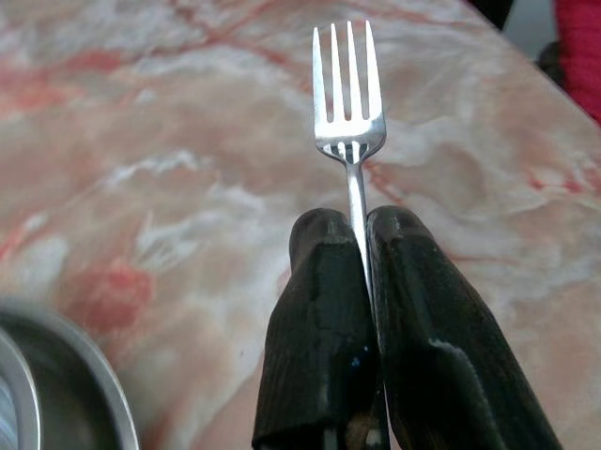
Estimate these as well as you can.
How far is the spot at (303, 243) from me, looking through this camera (m)?
Answer: 0.086 metres.
Distance, the spot at (435, 82) to the silver fork seen at (355, 112) (m)?
Answer: 0.245 metres.
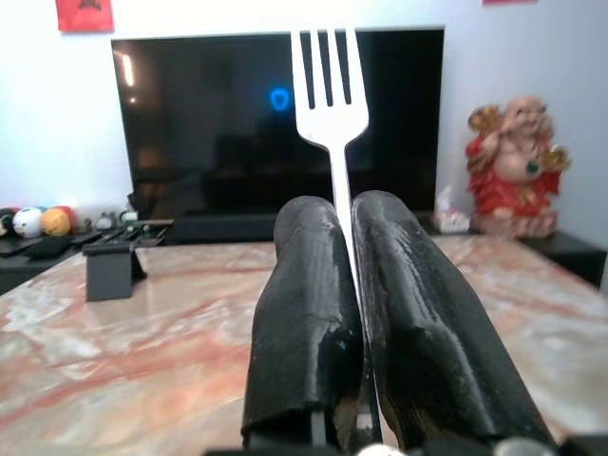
How far is the spot at (579, 424) from me, looking through this camera (m)?
Answer: 0.301 metres.
Distance, the spot at (168, 379) to the silver fork seen at (332, 120) (m)?
Answer: 0.350 metres.
